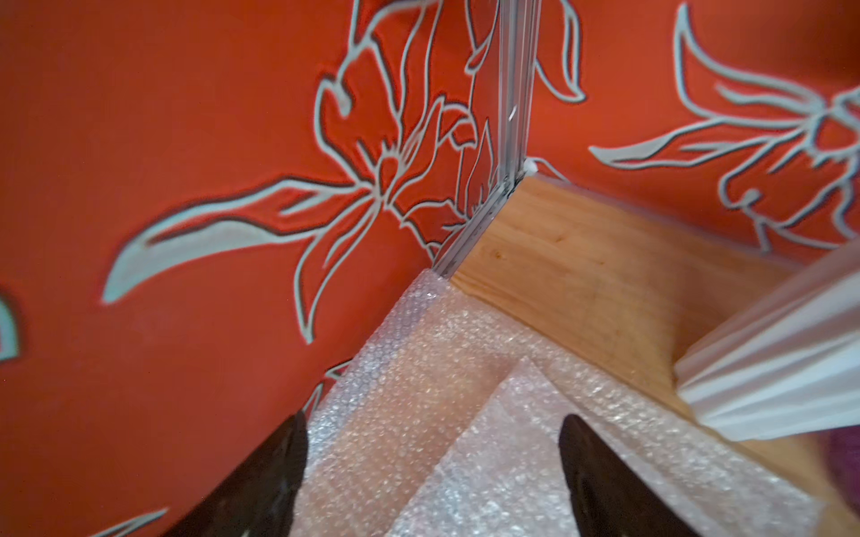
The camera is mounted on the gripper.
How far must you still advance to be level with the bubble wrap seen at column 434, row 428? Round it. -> 14 centimeters
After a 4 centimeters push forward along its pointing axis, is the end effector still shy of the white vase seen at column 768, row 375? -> yes
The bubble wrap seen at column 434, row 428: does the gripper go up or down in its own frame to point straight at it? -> down
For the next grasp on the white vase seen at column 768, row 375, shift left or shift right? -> right
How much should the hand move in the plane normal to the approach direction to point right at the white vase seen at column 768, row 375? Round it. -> right by 22 centimeters, down by 7 centimeters
